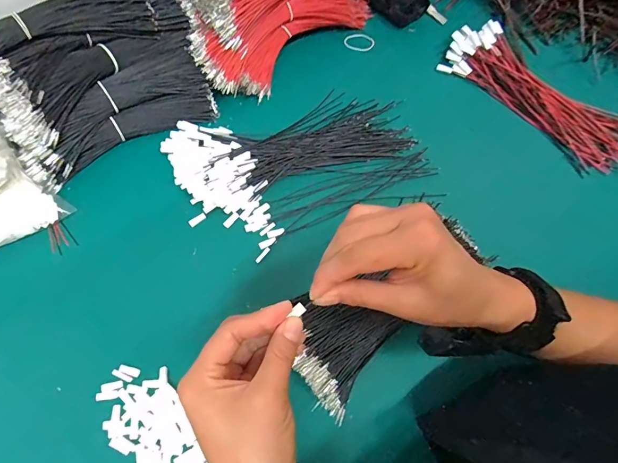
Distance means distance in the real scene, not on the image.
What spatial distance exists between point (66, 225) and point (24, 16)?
0.722ft

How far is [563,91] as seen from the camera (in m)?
0.524

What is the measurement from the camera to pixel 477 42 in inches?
20.59

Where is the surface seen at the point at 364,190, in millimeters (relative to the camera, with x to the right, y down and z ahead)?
(63, -47, 456)

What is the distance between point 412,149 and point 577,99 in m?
0.235

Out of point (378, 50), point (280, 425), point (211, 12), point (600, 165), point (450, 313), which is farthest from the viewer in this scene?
point (378, 50)

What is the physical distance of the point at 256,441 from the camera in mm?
217

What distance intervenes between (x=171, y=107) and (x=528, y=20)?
0.506m

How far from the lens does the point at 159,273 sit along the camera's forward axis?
405 mm

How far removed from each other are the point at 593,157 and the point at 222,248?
456 millimetres

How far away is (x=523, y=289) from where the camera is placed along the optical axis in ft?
0.966

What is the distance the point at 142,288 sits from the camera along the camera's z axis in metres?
0.399

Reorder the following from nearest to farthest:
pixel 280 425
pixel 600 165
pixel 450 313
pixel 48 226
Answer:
pixel 280 425 < pixel 450 313 < pixel 48 226 < pixel 600 165

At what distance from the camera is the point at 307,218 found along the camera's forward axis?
44.0 centimetres

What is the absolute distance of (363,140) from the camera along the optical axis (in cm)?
47.5

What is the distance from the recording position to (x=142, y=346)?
372 millimetres

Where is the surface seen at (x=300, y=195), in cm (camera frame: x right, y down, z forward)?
(-1.1, -4.2, 44.5)

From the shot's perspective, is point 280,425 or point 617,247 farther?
point 617,247

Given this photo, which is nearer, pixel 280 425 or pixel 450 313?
pixel 280 425

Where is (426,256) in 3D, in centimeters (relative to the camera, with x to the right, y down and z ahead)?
(6.9, 1.5, 23.9)

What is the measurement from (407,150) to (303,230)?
164mm

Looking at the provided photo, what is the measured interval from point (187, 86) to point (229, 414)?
1.216ft

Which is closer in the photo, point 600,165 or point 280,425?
point 280,425
